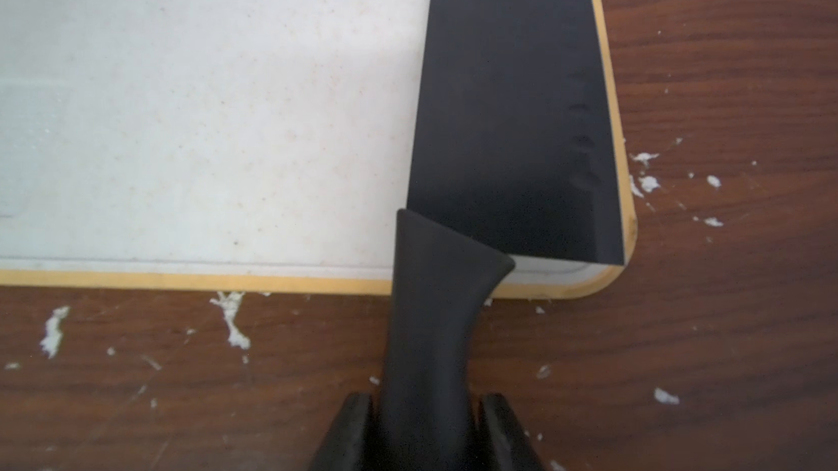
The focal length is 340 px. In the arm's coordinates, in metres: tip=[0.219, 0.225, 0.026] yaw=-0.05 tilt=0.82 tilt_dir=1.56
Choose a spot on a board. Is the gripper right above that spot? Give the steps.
Board: pixel (178, 89)
Spot straight below the gripper: (412, 401)
Gap right in the image ~ -0.093 m
Gap up in the image ~ 0.101 m
Image right, in the arm's axes = (cos(yaw), sin(yaw)) = (cos(-0.05), sin(-0.05)) = (0.999, -0.050)
Image up, in the arm's axes = (-sin(yaw), cos(yaw)) = (0.050, 0.999)
Move = gap right * image right + gap up * image up = -0.093 * (0.999, -0.050) + 0.101 * (0.050, 0.999) = (-0.088, 0.106) m
Target = tip + move = (0.219, 0.225) + (-0.088, 0.106) = (0.131, 0.331) m
Length of the move = sqrt((-0.088)**2 + 0.106**2) = 0.138 m
Lined up (within 0.02 m)? 0.138 >= 0.02, so no
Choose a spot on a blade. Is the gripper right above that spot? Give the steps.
Blade: pixel (514, 114)
Spot straight below the gripper: (412, 401)
Gap right in the image ~ 0.037 m
Gap up in the image ~ 0.086 m
Image right, in the arm's axes = (cos(yaw), sin(yaw)) = (cos(-0.05), sin(-0.05)) = (0.999, -0.050)
Image up, in the arm's axes = (-sin(yaw), cos(yaw)) = (0.050, 0.999)
Move = gap right * image right + gap up * image up = 0.037 * (0.999, -0.050) + 0.086 * (0.050, 0.999) = (0.041, 0.084) m
Target = tip + move = (0.219, 0.225) + (0.041, 0.084) = (0.260, 0.309) m
Length of the move = sqrt(0.041**2 + 0.084**2) = 0.093 m
Lined up (within 0.02 m)? 0.093 >= 0.02, so no
